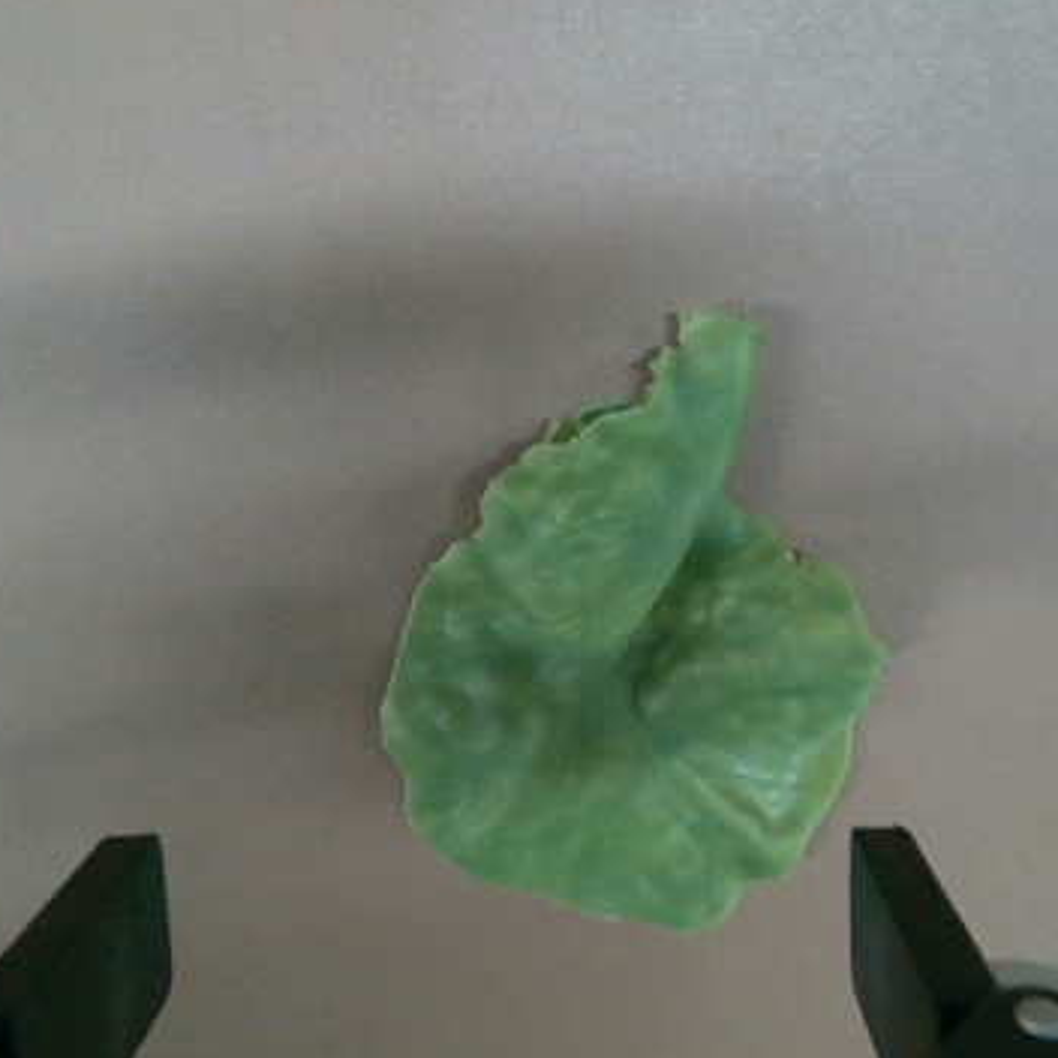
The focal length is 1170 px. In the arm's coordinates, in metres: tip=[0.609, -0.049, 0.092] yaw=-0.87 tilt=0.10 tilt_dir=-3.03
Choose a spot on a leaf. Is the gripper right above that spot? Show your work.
Leaf: at (638, 671)
Spot straight below the gripper: (553, 627)
Offset right in the image ≈ 0.018 m
Offset up in the image ≈ -0.015 m
Image right, in the arm's axes = (cos(yaw), sin(yaw)) = (cos(-0.87), sin(-0.87)) = (0.645, -0.764)
Image up, in the arm's axes = (-sin(yaw), cos(yaw)) = (0.764, 0.645)
Move = offset right × image right + offset up × image up = 0.018 × (0.645, -0.764) + (-0.015) × (0.764, 0.645) = (0.000, -0.023) m
Target = tip + move = (0.609, -0.049) + (0.000, -0.023) = (0.609, -0.072) m
Distance to move = √(0.000² + (-0.023)²) = 0.023 m
Lined up (within 0.02 m)? 0.023 ≥ 0.02, so no
